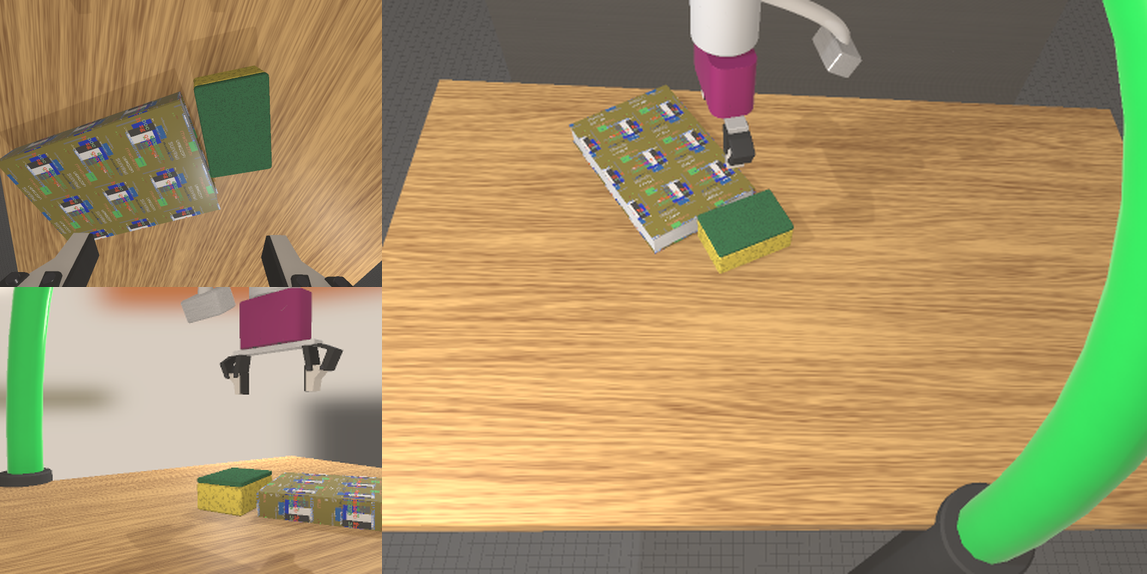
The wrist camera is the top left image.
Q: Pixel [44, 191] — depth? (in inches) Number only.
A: 9.6
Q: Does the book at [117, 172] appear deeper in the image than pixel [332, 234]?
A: No
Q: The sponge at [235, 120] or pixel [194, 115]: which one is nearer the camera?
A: sponge at [235, 120]
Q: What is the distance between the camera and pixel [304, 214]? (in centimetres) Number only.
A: 30.0
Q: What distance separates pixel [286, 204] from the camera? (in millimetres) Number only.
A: 291
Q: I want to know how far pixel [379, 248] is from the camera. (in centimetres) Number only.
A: 33.3
